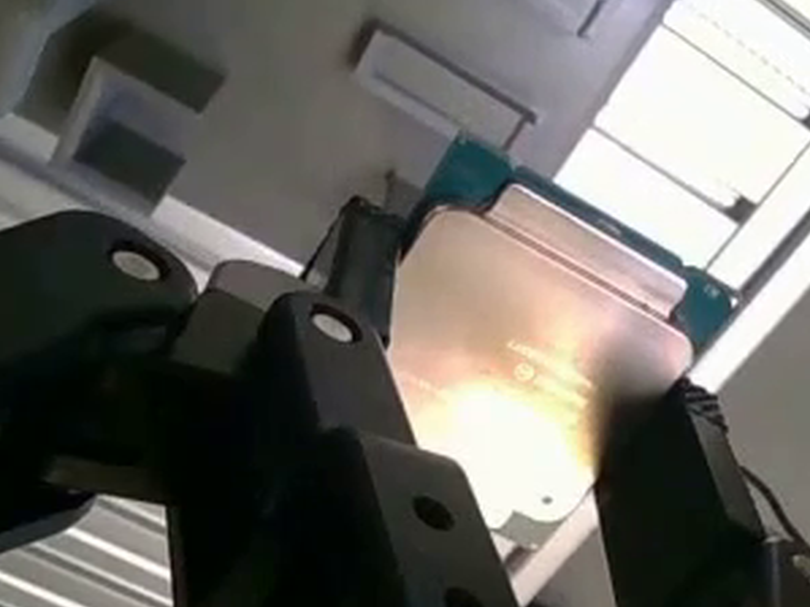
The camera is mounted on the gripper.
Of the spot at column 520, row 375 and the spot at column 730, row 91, the spot at column 520, row 375 is higher.
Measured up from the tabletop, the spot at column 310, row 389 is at 0.263 metres.
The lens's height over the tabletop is 0.344 metres.
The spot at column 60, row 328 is 0.264 metres above the tabletop.
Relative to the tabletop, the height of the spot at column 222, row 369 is 0.257 metres.
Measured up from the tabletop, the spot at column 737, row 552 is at 0.250 metres.
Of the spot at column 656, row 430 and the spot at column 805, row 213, the spot at column 805, row 213 is lower.
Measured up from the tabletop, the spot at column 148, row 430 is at 0.260 metres.
